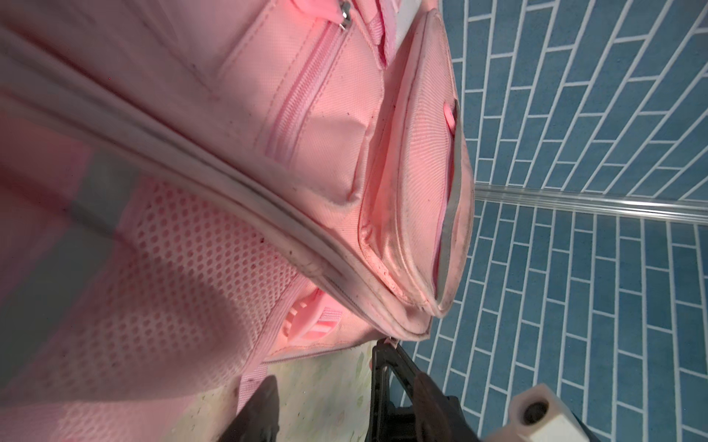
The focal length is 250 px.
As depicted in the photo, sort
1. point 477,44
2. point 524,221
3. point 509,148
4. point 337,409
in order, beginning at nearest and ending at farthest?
1. point 337,409
2. point 477,44
3. point 509,148
4. point 524,221

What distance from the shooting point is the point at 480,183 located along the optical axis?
0.751 m

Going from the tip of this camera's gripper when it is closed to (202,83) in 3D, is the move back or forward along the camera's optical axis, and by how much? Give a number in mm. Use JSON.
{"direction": "back", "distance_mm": 18}

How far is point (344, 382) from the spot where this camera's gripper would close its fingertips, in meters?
0.331

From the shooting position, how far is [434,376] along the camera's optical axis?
612 millimetres

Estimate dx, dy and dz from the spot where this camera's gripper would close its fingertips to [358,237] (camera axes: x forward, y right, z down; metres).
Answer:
(0.040, 0.008, -0.052)

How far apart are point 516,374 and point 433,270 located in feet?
1.846

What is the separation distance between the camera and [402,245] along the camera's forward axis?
13.3 cm

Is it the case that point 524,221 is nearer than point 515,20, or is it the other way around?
point 515,20

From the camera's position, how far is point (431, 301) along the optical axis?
0.560 feet

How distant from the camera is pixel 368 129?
141 mm

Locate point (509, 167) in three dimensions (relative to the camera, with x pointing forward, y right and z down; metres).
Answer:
(0.655, 0.436, -0.179)

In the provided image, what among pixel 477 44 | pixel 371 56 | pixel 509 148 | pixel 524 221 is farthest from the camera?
pixel 524 221

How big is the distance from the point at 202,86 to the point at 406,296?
0.145 metres

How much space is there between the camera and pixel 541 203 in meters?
0.682

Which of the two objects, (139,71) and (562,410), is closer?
(139,71)

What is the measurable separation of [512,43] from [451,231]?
17.01 inches

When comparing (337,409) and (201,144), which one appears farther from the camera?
(337,409)

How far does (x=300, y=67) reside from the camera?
0.345ft

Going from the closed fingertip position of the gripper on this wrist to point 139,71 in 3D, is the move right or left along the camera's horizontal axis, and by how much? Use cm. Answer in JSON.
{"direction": "left", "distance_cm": 5.0}

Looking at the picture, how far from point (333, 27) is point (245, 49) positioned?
0.178ft

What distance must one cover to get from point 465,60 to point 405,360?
0.545m

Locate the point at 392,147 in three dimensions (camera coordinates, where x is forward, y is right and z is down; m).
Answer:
(0.148, 0.028, -0.051)

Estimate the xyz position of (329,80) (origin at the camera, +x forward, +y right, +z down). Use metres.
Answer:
(0.117, -0.007, -0.070)

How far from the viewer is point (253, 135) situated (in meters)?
0.088

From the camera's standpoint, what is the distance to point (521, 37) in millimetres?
420

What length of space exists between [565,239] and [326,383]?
0.688 metres
